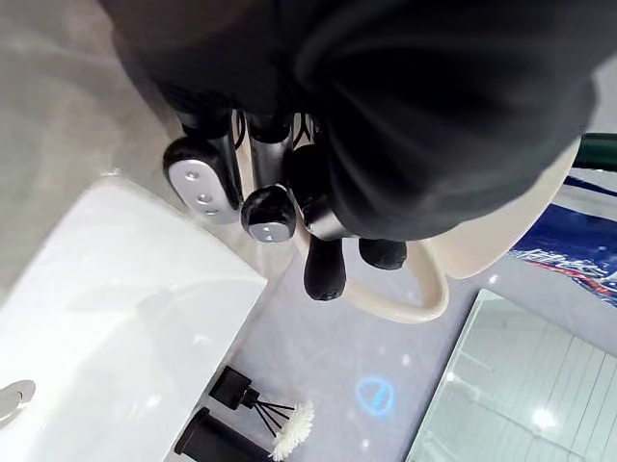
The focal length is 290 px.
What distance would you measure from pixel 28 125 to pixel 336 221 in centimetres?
13.4

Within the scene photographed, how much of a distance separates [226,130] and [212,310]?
11.00 inches

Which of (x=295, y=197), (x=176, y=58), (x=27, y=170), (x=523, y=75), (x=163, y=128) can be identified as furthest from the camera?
(x=163, y=128)

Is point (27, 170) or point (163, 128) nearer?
point (27, 170)

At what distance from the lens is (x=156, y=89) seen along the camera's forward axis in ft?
0.477

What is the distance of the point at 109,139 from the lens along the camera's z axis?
0.483 feet

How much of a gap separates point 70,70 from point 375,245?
0.139m

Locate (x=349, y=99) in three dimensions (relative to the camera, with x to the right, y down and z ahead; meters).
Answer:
(0.007, -0.030, 0.062)

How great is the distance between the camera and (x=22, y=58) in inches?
4.04

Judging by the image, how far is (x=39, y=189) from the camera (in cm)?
14.0

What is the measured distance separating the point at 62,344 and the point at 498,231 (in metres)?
0.364

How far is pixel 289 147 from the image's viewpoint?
0.333 feet

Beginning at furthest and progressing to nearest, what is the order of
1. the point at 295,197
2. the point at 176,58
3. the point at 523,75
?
the point at 295,197
the point at 176,58
the point at 523,75

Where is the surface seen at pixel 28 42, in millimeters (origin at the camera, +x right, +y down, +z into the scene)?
(-102, -71, 101)

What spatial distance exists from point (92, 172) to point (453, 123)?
0.175 metres

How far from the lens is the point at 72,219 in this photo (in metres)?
0.167

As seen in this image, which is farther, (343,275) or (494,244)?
(494,244)

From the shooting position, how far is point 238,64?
2.80 inches

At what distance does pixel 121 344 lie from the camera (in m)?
0.298

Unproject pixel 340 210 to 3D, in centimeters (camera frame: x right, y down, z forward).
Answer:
(0.7, -0.9, 8.7)

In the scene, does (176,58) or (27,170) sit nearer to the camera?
(176,58)

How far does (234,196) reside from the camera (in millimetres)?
102

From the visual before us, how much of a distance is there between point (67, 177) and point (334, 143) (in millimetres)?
149
